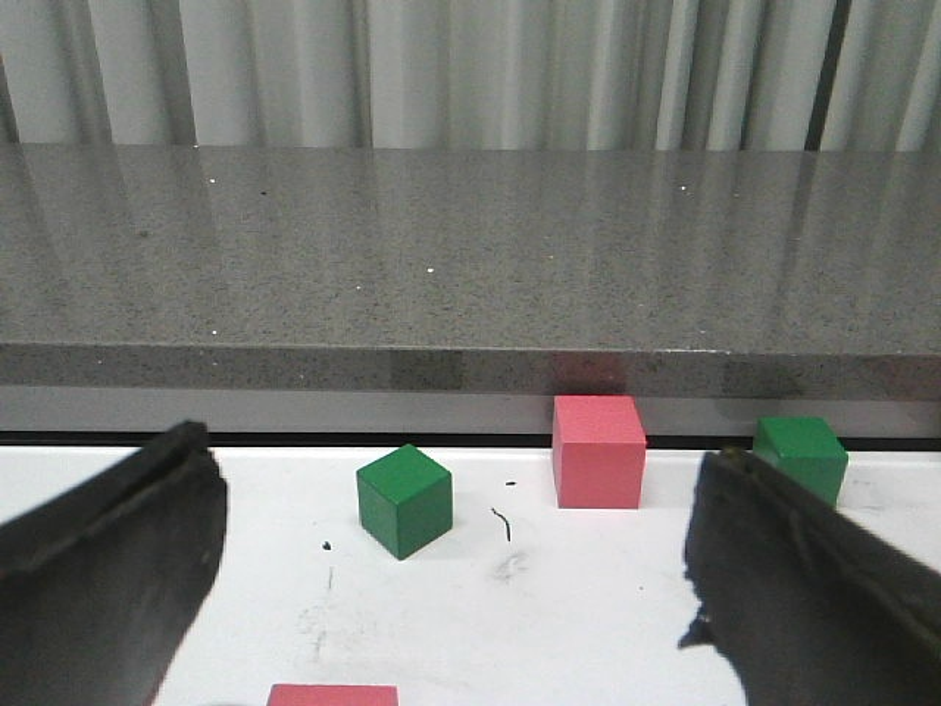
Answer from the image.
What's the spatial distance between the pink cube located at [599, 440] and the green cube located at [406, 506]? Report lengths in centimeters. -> The distance is about 14.2 cm.
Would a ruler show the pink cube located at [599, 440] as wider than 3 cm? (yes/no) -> Yes.
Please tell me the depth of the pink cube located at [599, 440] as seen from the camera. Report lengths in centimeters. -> Roughly 50.8 cm.
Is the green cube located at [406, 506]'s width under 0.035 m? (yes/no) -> No.
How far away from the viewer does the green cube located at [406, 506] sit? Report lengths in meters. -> Around 0.472 m.
